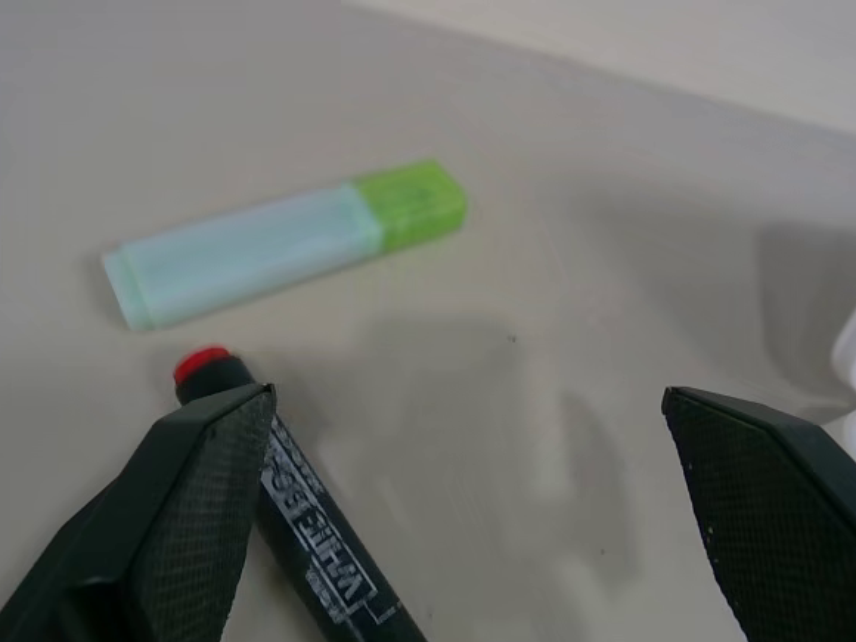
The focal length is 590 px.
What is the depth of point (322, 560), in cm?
13.0
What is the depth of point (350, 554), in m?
0.133
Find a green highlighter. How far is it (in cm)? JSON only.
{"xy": [188, 272], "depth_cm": 16.6}
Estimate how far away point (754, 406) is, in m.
0.086
